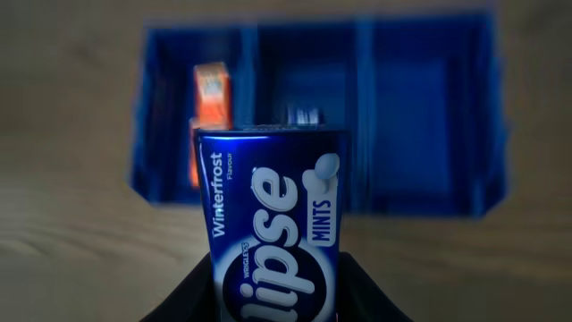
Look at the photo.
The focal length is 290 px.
Camera-wise, point column 540, row 283 or the glossy blue rectangular mint box at column 272, row 215, which is closer?

The glossy blue rectangular mint box at column 272, row 215.

Can you tell how far the blue plastic tray at column 429, row 106 is from the camera? Give it in mm.

291 mm.

Distance of point column 477, row 180 from camera < 600 mm?

Yes.

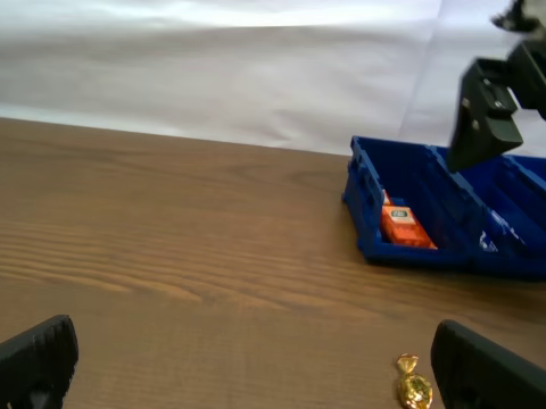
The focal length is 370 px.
Camera-wise, point column 147, row 209 or point column 44, row 291, which is closer?

Point column 44, row 291.

Can you tell how far the tray at column 539, row 209 is from the camera? Give it in mm.

411 mm.

Distance of point column 521, row 49 from camera < 130 mm?

No.

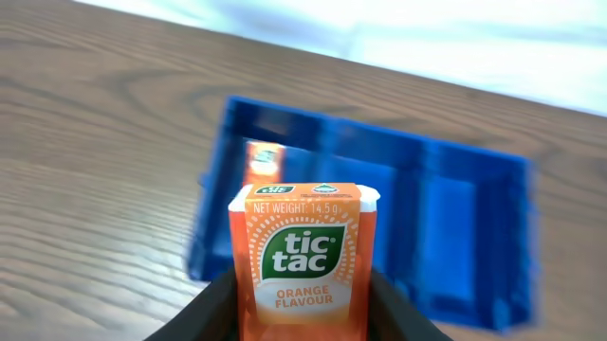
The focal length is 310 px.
Camera-wise, the orange box at column 305, row 256 or point column 88, row 225, which is closer?

The orange box at column 305, row 256.

Can you tell how far point column 118, row 69 is from the camera? Give it in mm.

364 mm.

Distance of point column 69, row 81 from camera < 710 mm?

Yes.

